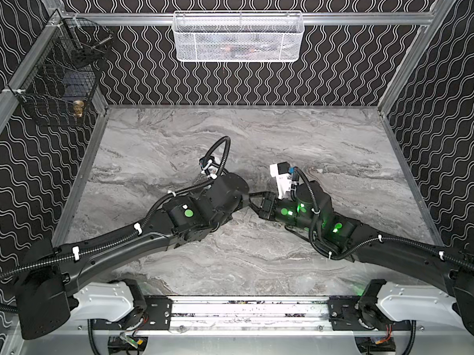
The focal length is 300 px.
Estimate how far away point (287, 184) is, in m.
0.721
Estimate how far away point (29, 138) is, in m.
0.805
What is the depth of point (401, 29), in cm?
98.5
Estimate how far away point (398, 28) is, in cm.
99.0
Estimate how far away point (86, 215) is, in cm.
92.8
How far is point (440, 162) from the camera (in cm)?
91.9
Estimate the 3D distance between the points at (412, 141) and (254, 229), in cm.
67.5
